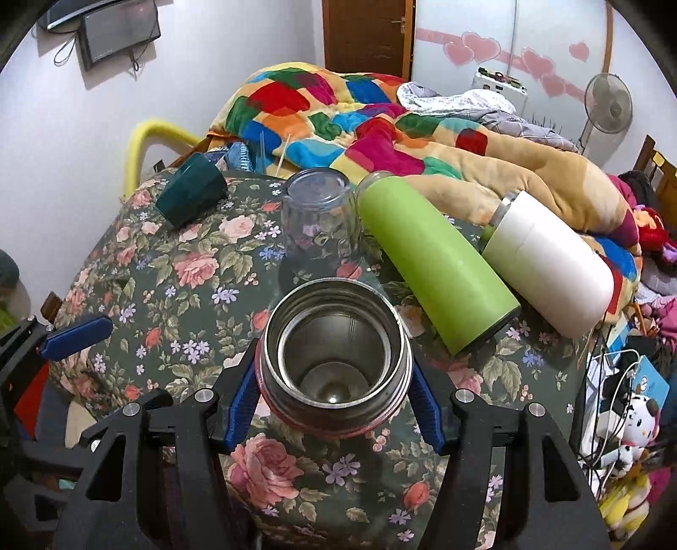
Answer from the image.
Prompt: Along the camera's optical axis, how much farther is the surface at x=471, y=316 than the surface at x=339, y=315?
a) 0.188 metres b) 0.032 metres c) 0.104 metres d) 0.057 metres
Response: d

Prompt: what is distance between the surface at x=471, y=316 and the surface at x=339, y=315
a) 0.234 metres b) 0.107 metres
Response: b

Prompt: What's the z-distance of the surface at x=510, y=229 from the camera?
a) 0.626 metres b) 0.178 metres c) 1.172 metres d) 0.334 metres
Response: b

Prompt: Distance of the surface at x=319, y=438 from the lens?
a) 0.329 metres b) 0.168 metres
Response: b

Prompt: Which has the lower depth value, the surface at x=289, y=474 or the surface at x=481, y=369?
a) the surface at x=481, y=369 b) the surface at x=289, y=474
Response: b

